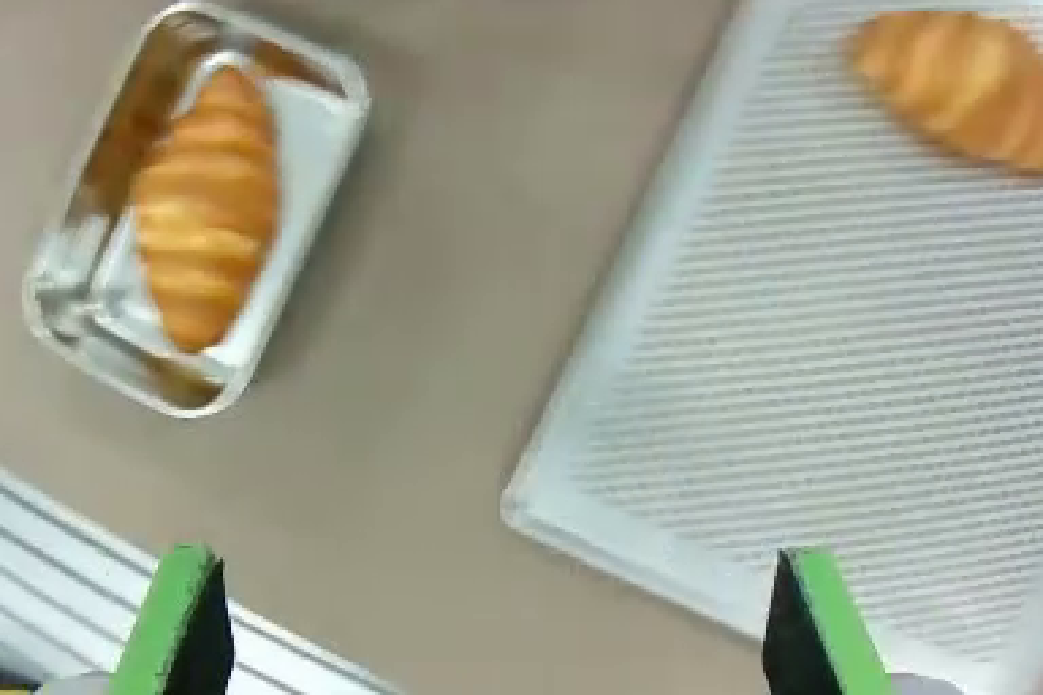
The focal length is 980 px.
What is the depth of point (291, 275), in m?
0.453
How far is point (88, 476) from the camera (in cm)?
51.2
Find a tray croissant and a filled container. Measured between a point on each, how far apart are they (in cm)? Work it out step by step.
Tray croissant: pixel (968, 90), depth ≈ 43.2 cm
Filled container: pixel (196, 202), depth ≈ 46.8 cm
Difference in the image plane ≈ 38.0 cm
Depth difference = 46.8 - 43.2 = 3.6 cm
Distance = √(difference in the image plane² + depth difference²) = √(38.0² + 3.6²) = 38.2 cm
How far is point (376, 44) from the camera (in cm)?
50.4
